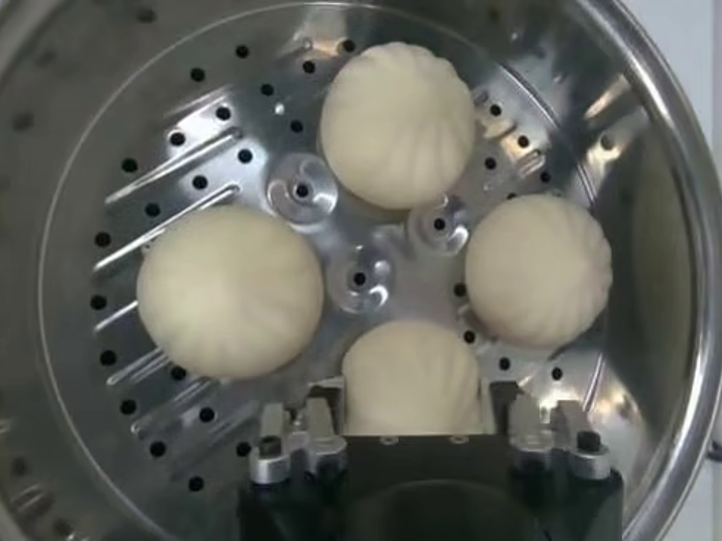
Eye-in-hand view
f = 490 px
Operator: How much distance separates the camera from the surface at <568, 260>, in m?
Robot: From the viewpoint of this photo, the surface at <568, 260> is 0.205 meters away.
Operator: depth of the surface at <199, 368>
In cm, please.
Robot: The surface at <199, 368> is at a depth of 20.0 centimeters.
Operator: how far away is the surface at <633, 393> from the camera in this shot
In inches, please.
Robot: The camera is separated from the surface at <633, 393> by 8.6 inches.
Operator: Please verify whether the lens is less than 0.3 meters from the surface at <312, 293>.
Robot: yes
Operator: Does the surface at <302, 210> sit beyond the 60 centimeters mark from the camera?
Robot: no
